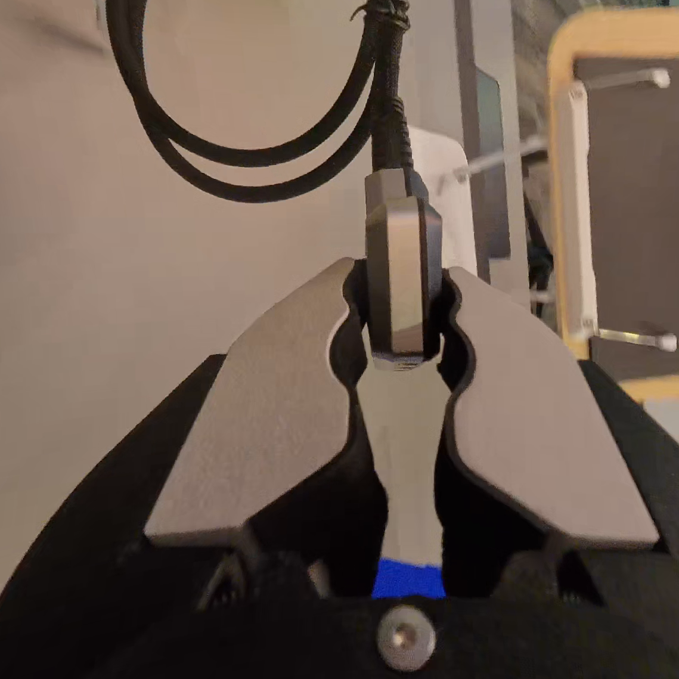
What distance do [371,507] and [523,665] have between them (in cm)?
40.6

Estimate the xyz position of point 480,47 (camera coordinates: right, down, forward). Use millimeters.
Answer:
(193, -395, 600)

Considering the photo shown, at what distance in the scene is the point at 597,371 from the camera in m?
0.085

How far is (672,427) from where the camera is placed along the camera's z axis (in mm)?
4053

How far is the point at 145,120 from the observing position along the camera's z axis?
18.9 centimetres

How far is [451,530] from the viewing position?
7.8cm

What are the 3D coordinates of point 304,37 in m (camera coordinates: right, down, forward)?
(-0.025, -0.248, 0.383)

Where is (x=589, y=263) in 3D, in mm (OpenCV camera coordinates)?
(208, -64, 365)

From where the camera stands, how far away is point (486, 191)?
2.012 ft

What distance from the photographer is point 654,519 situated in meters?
0.061

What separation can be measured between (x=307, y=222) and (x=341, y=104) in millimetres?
225

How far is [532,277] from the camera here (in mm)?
1993

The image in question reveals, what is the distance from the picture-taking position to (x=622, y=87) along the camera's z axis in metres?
0.365

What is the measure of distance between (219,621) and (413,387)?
452 mm

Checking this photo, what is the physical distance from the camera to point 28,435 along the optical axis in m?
0.264
